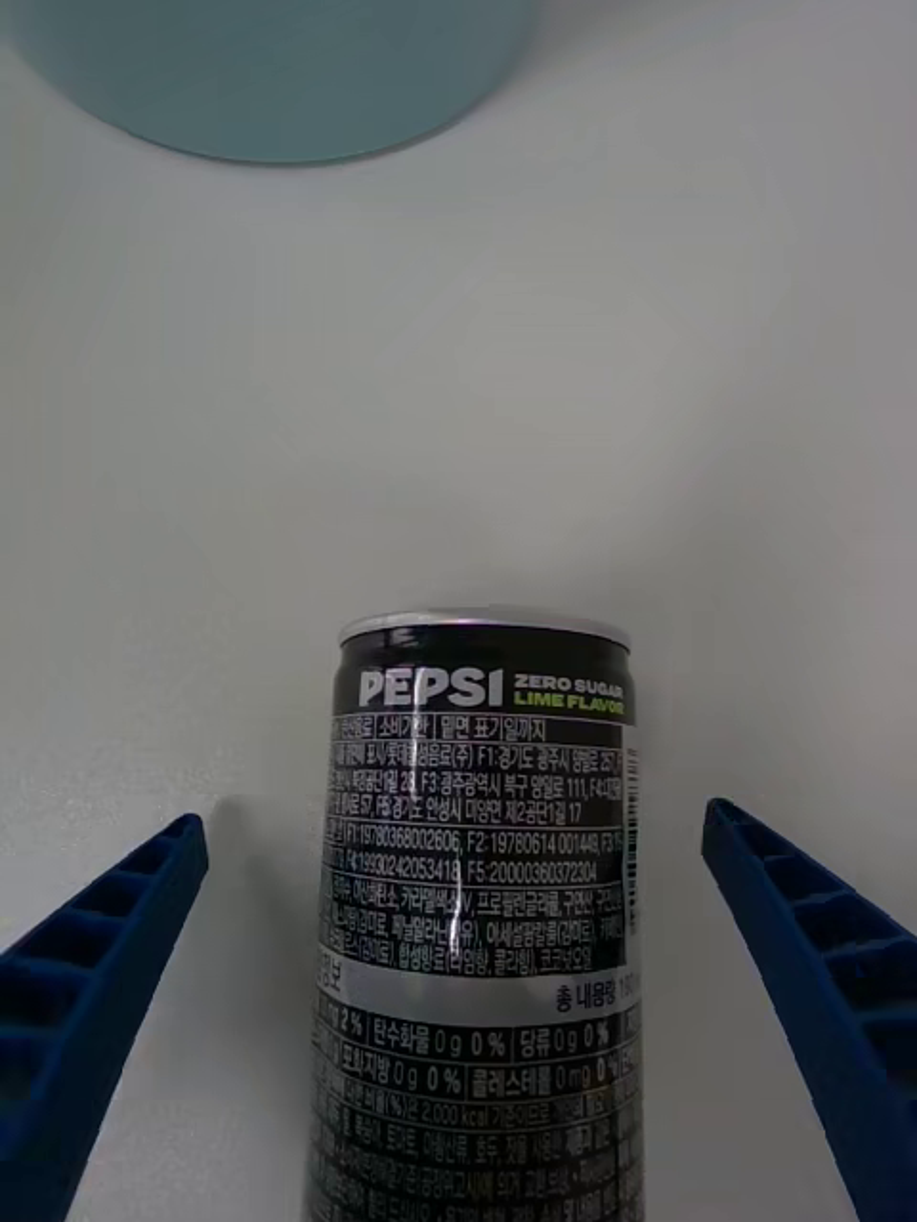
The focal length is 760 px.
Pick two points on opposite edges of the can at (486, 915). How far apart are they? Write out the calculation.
True size ~ 4.8 cm
Endpoints: (319, 915), (637, 915)
Size in pixels = 637 - 319 = 318 px
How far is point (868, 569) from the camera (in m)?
0.175
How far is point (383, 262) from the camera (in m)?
0.181
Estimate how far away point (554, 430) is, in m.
0.175
